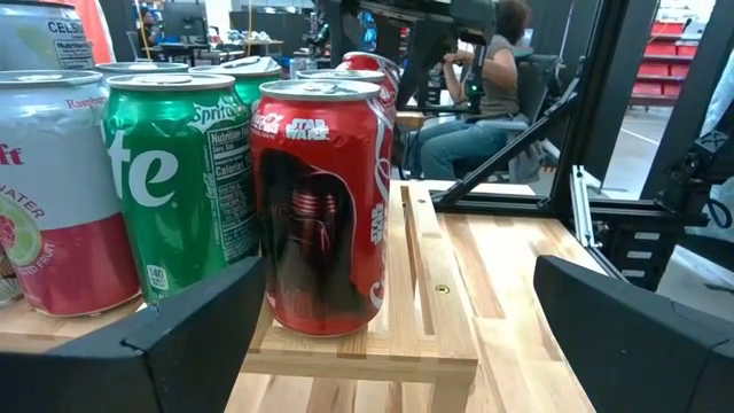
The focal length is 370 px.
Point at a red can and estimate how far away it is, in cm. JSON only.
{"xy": [317, 125], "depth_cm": 14.2}
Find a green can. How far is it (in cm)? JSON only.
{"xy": [177, 115], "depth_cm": 15.0}
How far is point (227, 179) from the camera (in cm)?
16.9
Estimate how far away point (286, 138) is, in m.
0.142
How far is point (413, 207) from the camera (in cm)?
35.2
